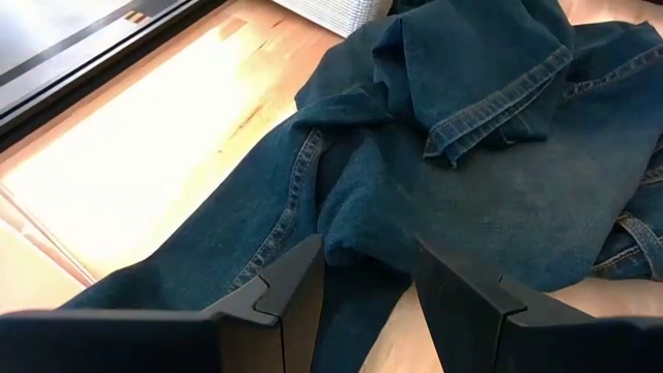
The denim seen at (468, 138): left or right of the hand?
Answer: right
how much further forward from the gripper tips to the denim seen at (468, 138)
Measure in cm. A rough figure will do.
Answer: 16 cm
